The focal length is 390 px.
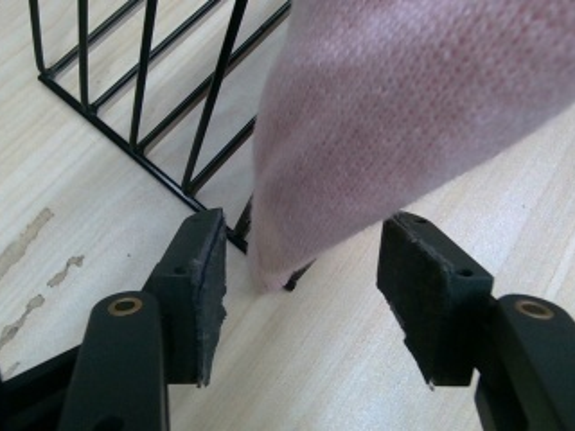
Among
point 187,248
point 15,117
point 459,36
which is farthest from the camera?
point 15,117

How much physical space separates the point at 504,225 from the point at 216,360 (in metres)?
0.152

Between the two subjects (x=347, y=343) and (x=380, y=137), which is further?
(x=347, y=343)

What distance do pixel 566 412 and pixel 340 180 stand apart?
5.2 cm

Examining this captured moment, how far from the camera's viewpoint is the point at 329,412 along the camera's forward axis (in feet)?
0.544

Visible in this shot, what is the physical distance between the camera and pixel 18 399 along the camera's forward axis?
0.059 m

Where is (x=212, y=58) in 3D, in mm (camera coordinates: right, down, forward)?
(-40, -83, 205)

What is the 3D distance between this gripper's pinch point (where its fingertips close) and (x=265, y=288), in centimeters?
6.6

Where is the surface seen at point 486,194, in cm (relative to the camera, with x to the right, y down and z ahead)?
(9.9, -1.0, 20.0)

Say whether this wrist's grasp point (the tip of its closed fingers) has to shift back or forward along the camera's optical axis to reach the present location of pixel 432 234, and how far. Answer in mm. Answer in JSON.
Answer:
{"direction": "back", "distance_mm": 22}

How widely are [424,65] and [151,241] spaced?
0.476 ft

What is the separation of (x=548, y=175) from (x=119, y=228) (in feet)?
0.708

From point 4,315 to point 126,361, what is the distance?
0.476ft

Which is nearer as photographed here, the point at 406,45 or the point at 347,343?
the point at 406,45

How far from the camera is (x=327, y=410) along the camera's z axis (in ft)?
0.544

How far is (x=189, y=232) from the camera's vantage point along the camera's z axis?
0.303ft

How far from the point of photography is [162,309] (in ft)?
0.245

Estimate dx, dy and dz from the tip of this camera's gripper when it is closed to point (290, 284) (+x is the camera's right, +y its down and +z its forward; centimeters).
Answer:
(-0.3, 2.3, 6.1)

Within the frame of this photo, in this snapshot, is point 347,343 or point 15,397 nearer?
point 15,397

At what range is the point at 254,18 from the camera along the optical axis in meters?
0.214

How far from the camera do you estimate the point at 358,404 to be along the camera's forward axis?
0.168 metres

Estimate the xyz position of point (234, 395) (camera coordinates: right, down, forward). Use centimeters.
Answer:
(-2.3, 7.6, 16.3)

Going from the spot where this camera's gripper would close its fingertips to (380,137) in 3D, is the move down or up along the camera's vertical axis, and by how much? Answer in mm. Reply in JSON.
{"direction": "up", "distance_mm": 22}

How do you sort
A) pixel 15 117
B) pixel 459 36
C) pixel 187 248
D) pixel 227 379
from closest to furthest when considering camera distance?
pixel 459 36 → pixel 187 248 → pixel 227 379 → pixel 15 117

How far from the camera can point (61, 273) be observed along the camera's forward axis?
6.61 inches

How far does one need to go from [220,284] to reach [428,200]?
0.437 ft

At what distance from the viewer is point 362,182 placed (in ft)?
0.261
